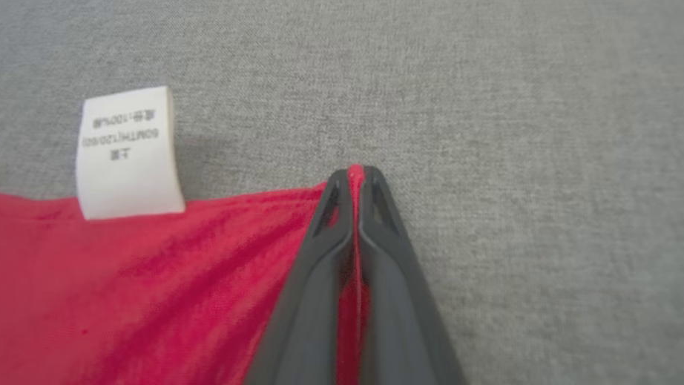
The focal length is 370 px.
Does the label have a width larger than 1 cm?
yes

Estimate the camera's range to the red garment at (39, 297).
The red garment at (39, 297) appears at a camera distance of 8.7 cm.

